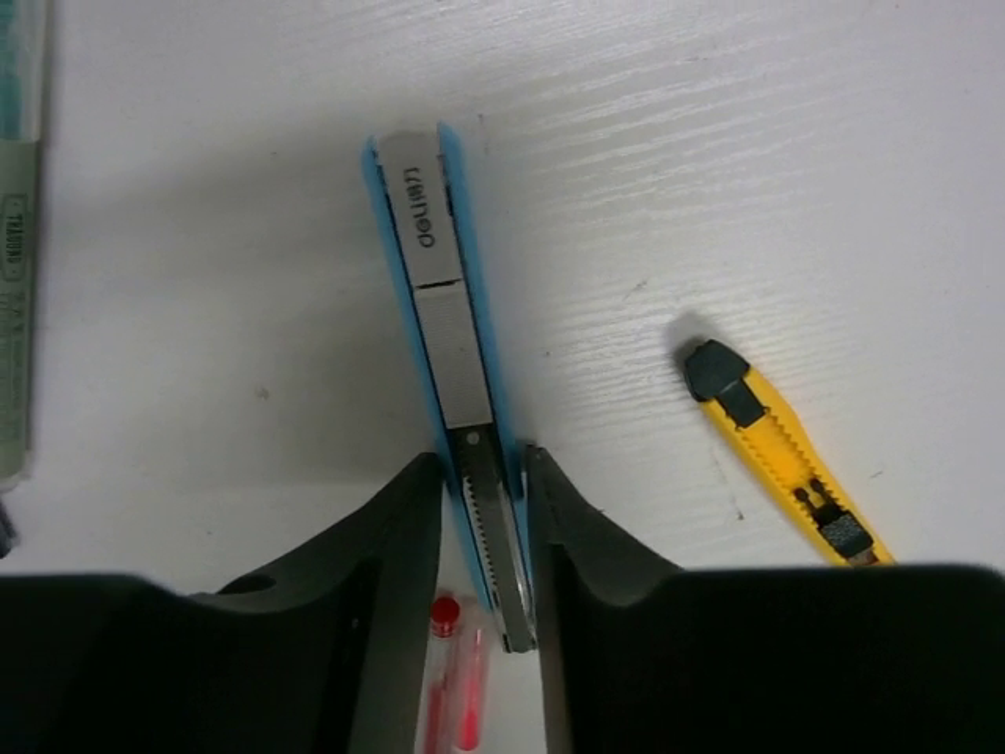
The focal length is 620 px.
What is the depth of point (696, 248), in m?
0.13
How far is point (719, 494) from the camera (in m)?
0.16
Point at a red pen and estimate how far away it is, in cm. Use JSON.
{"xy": [443, 688], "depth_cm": 18.6}
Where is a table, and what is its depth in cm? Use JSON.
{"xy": [754, 142], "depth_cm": 12.2}
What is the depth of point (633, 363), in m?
0.14
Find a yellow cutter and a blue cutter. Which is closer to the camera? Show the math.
Yellow cutter: pixel (778, 456), depth ~ 15.0 cm
Blue cutter: pixel (448, 314), depth ~ 12.6 cm
Compare the depths: 12.6 < 15.0
Closer to the camera: blue cutter
